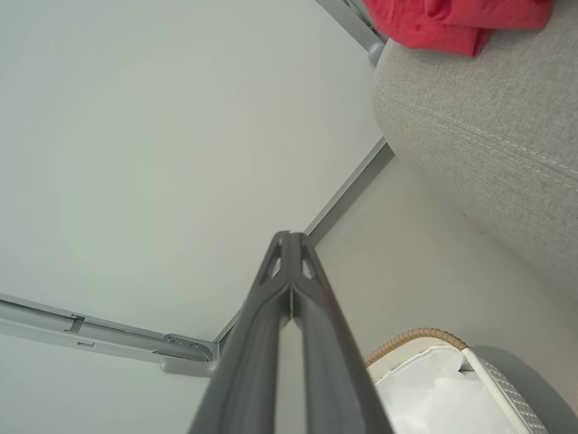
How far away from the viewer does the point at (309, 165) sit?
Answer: 0.666 metres
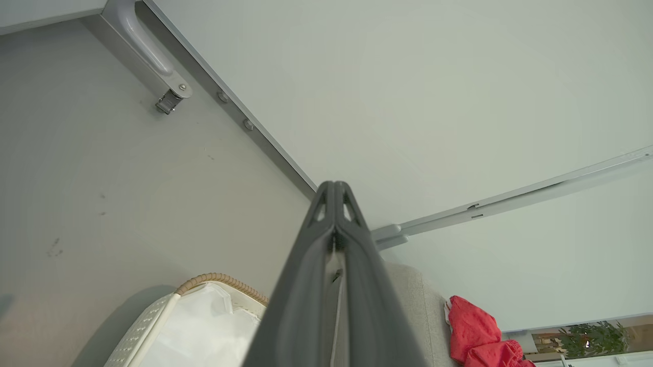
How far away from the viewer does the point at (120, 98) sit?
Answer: 0.448 metres
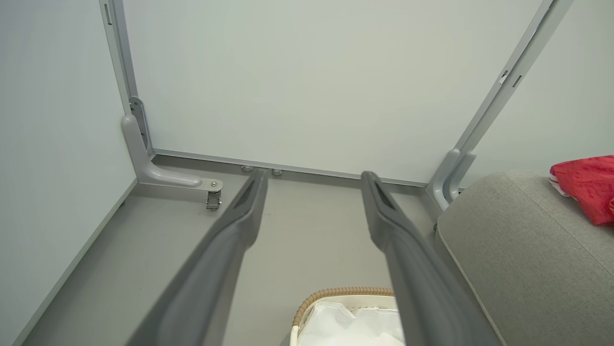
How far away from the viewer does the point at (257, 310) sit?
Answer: 0.463 metres
